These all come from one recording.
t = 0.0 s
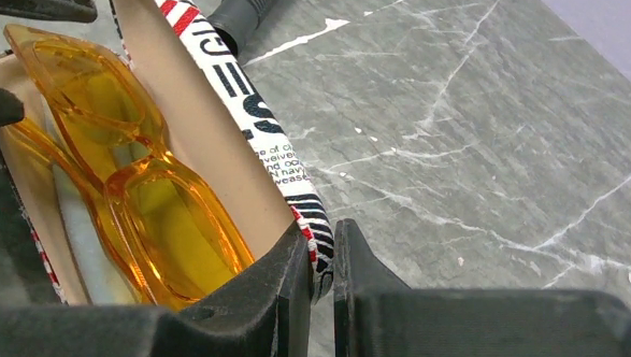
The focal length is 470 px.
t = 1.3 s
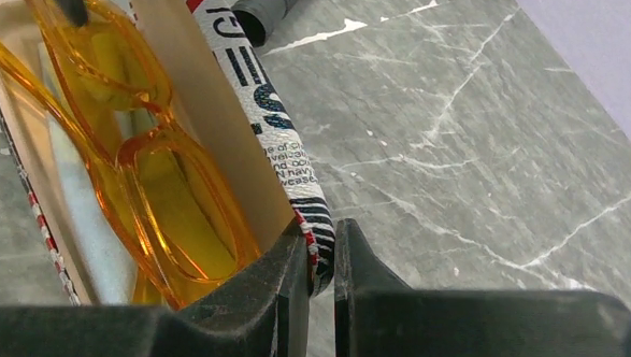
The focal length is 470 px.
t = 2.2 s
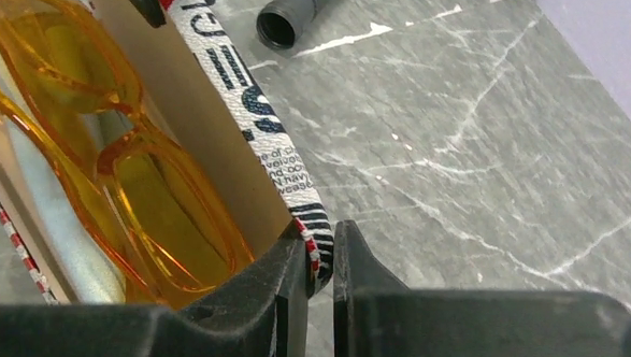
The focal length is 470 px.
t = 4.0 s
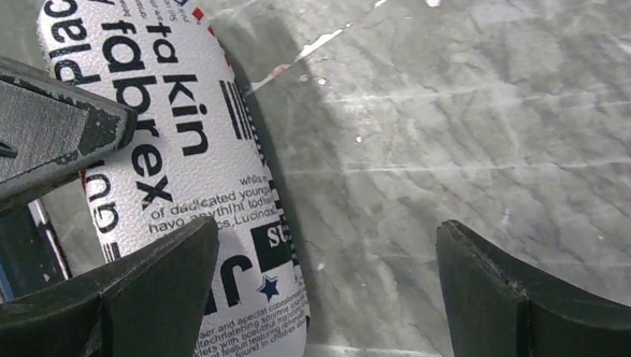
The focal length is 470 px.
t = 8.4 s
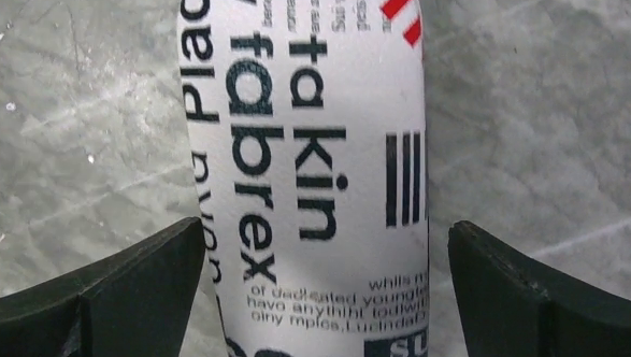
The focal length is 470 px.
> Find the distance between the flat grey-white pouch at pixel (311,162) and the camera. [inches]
~4.4 in
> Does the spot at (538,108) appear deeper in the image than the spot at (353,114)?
yes
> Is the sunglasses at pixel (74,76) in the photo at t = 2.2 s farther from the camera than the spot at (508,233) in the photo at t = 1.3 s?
no
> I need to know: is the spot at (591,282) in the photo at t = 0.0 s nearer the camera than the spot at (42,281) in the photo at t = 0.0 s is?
no
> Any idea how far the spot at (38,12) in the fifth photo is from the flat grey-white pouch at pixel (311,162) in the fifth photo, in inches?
~3.9 in
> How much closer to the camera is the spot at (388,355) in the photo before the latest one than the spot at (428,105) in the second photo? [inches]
4.9 in
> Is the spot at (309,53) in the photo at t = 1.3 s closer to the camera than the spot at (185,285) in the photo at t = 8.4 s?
no
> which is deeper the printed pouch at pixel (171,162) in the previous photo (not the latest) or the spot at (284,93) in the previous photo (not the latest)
the spot at (284,93) in the previous photo (not the latest)
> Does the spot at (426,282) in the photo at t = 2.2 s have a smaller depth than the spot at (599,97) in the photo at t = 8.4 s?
no
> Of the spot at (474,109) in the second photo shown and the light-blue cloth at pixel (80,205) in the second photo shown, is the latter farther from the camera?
no
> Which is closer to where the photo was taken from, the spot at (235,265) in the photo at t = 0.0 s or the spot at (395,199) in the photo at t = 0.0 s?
the spot at (235,265) in the photo at t = 0.0 s
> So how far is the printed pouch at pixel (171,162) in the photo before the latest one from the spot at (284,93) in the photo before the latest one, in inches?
~2.7 in
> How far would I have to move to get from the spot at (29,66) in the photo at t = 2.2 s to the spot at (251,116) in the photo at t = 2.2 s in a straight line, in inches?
~3.5 in
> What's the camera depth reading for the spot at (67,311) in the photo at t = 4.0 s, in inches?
~3.1 in
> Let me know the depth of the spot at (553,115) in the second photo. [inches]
~16.4 in
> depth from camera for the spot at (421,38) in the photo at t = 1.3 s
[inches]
~14.3 in
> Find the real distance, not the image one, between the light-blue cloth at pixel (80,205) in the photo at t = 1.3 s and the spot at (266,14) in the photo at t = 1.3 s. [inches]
~5.4 in
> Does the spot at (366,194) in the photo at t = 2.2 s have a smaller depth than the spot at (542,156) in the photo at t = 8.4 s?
no
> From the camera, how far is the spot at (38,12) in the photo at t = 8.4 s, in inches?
~5.6 in
